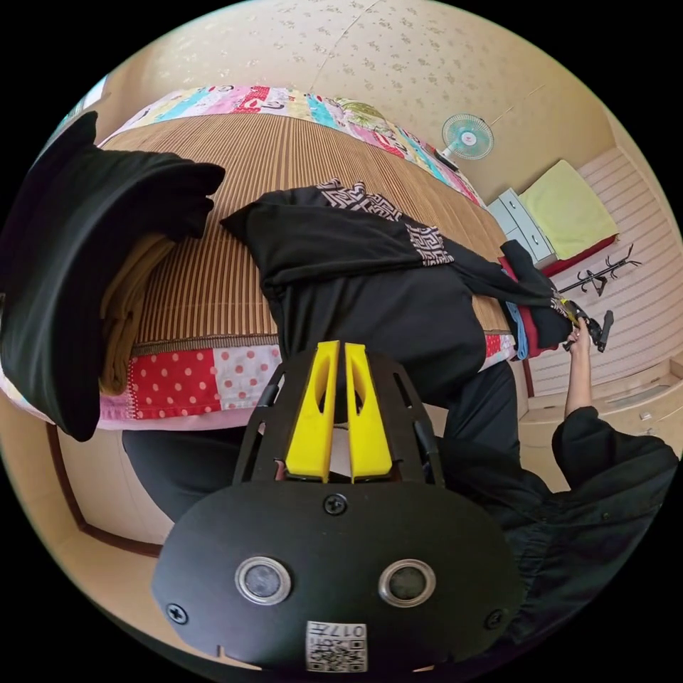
[request] Which has the larger distance to the camera, the spot at pixel (398,423) or the spot at pixel (452,446)?
[reply] The spot at pixel (452,446)
[request] I need to know if the spot at pixel (176,269) is closer than 10 cm to the camera.
[reply] No
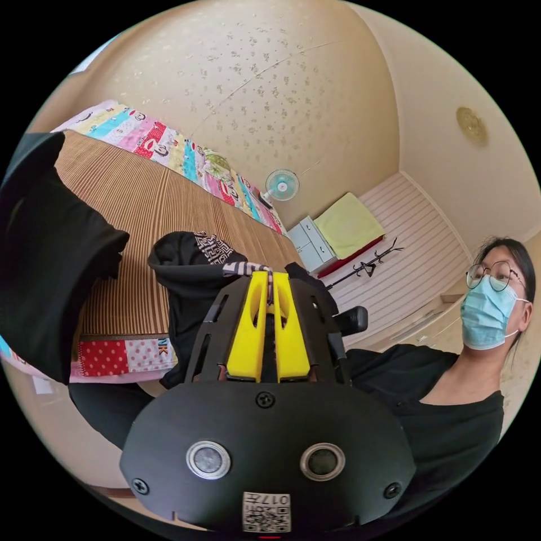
[request] Which has the larger distance to the camera, the spot at pixel (264,135) or the spot at pixel (379,320)?
[reply] The spot at pixel (379,320)
[request] I need to know if the spot at pixel (349,214) is closer than 500 cm to the camera.
[reply] Yes
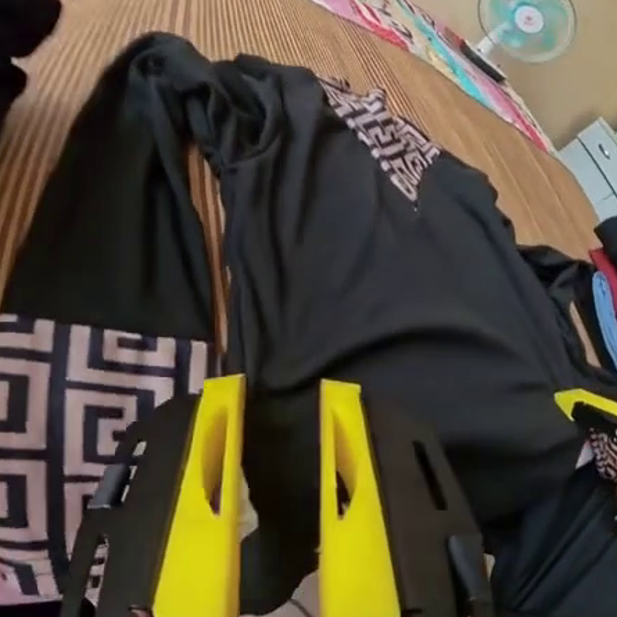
[request] Which has the larger distance to the camera, the spot at pixel (65,187) or the spot at pixel (178,584)?
[reply] The spot at pixel (65,187)
[request] I need to know if the spot at pixel (122,361) is closer than 20 cm to the camera.
[reply] Yes
